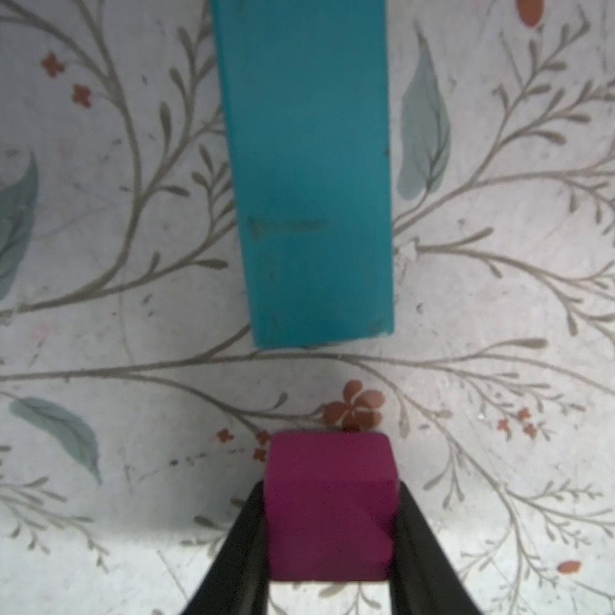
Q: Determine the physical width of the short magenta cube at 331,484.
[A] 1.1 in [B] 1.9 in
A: A
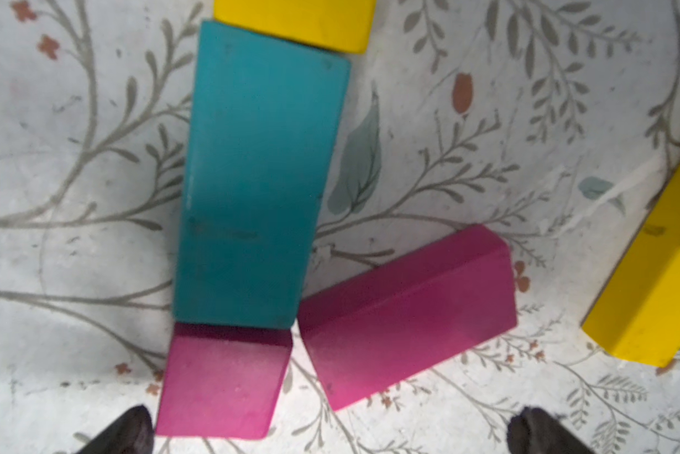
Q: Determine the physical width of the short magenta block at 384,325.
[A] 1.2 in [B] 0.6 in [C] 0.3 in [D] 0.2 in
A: A
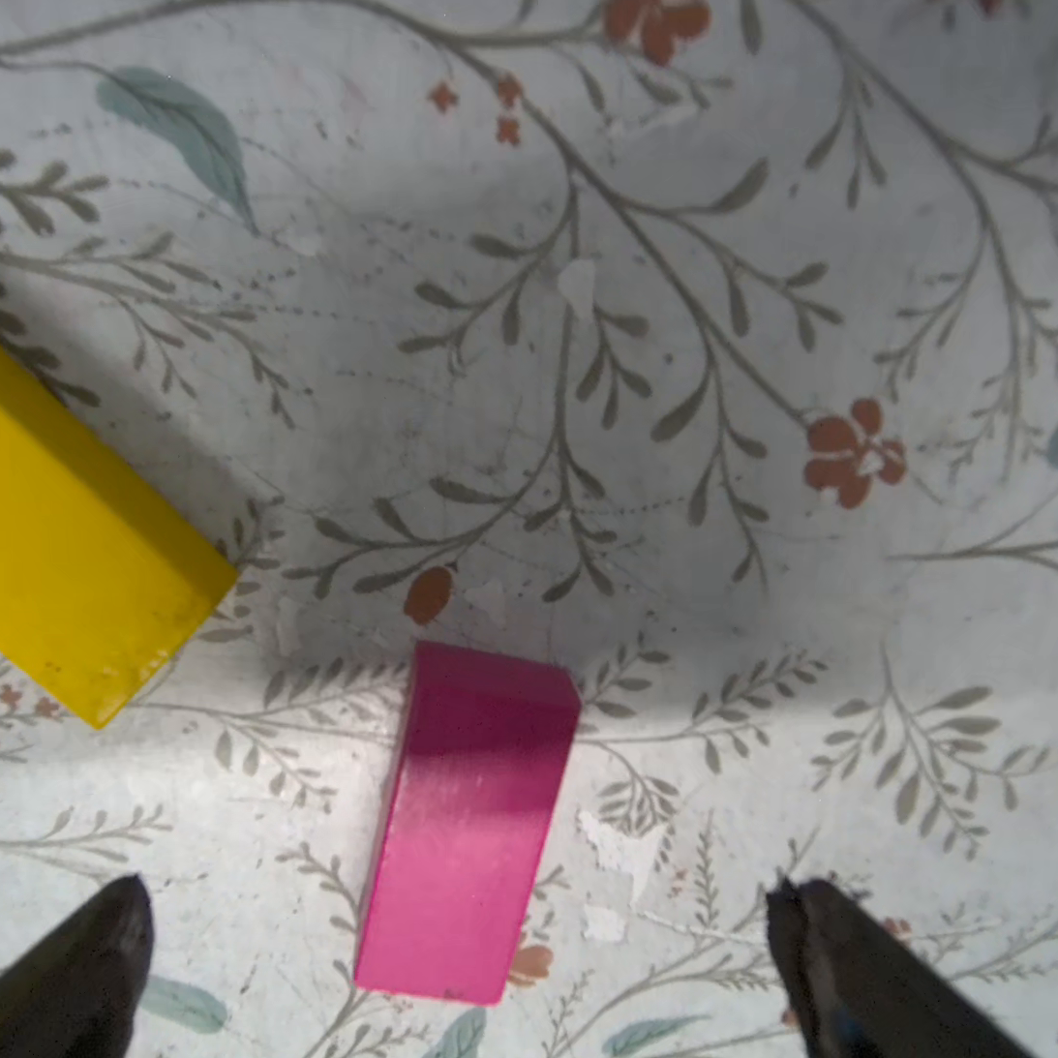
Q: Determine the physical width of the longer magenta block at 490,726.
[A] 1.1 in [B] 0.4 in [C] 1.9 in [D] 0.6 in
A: A
